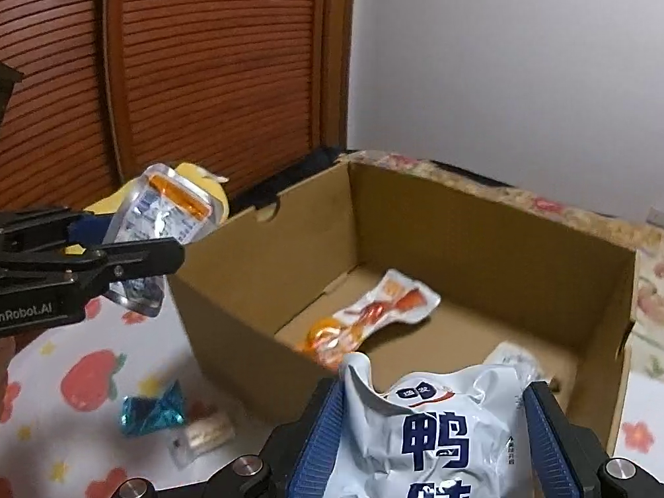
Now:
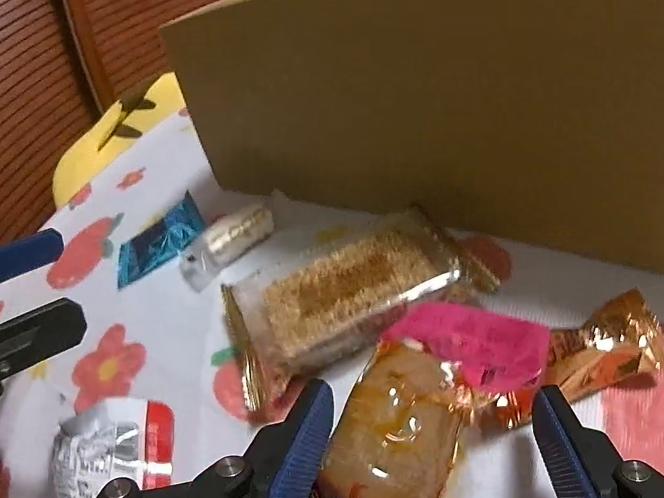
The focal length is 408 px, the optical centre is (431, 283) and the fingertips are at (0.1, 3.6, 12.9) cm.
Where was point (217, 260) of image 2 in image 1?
[194, 451]
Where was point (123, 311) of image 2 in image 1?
[125, 456]
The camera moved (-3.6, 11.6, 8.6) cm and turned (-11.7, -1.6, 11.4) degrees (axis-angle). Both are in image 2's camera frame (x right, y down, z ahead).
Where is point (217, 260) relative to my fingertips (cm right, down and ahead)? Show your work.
In image 1: (194, 451)
Lens distortion: too large to triangulate
Depth by eye ≈ 18.9 cm
Right of the camera ≈ -11.1 cm
Down from the camera ≈ -1.2 cm
Offset = (right, down, depth) − fingertips = (-11.1, -1.2, 18.9) − (0.1, 3.6, 12.9) = (-11.2, -4.8, 6.0) cm
Would the fingertips close on that exact spot? no
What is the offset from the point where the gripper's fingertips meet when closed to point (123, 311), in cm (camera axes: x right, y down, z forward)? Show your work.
In image 1: (125, 456)
Lens distortion: too large to triangulate
Depth by eye ≈ 17.9 cm
Right of the camera ≈ -17.1 cm
Down from the camera ≈ 1.6 cm
Offset = (right, down, depth) − fingertips = (-17.1, 1.6, 17.9) − (0.1, 3.6, 12.9) = (-17.2, -2.0, 5.0) cm
Would the fingertips close on that exact spot? no
